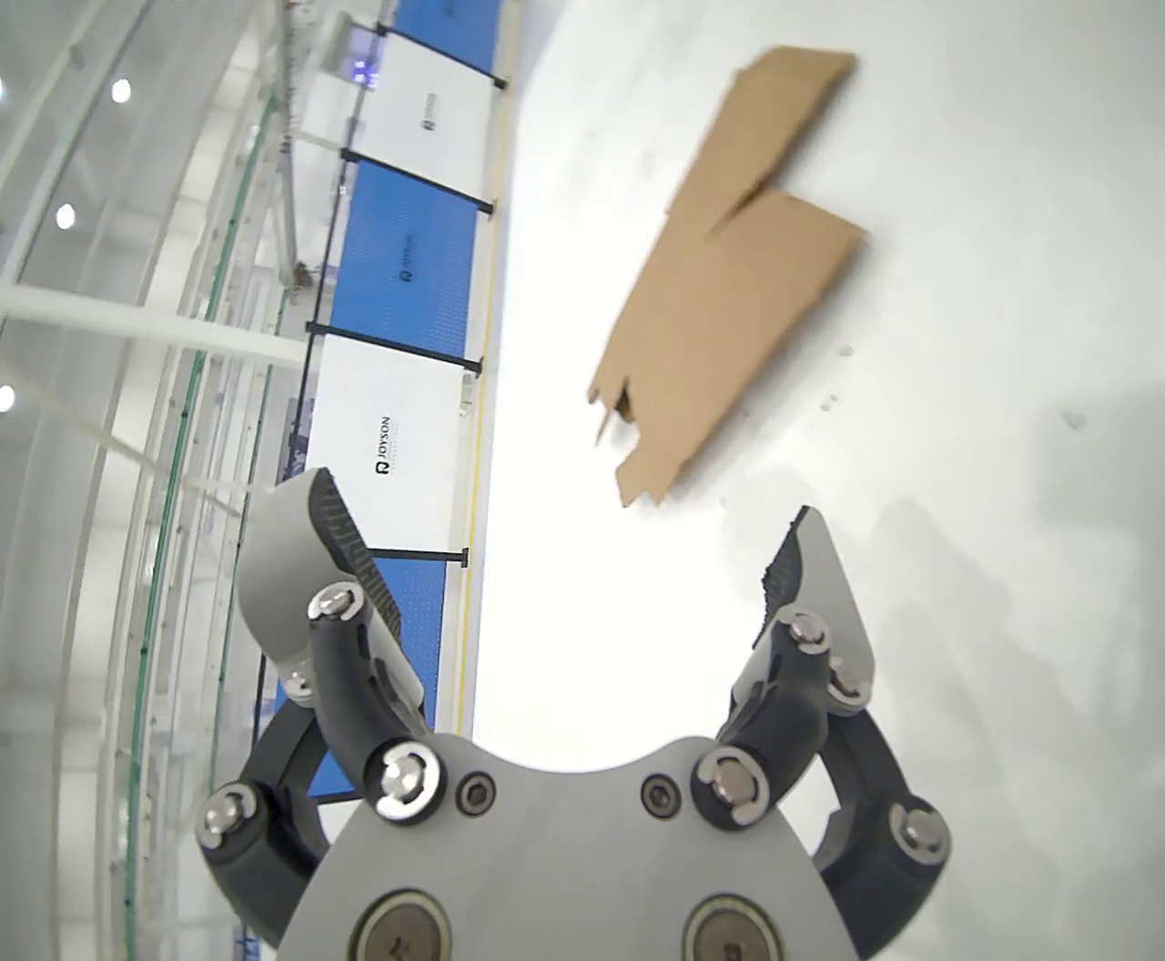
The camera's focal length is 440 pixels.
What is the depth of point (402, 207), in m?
3.062
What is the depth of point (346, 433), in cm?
258.6
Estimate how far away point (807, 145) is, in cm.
19.3
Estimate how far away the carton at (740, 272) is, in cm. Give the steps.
True span ~ 23.9 cm
Opposite edges: (623, 505), (850, 56)
Apparent span = sqrt((850 - 623)**2 + (505 - 56)**2) = 503 px
Distance from the camera = focal length * true span / apparent span = 440 * 23.9 / 503 = 20.9 cm
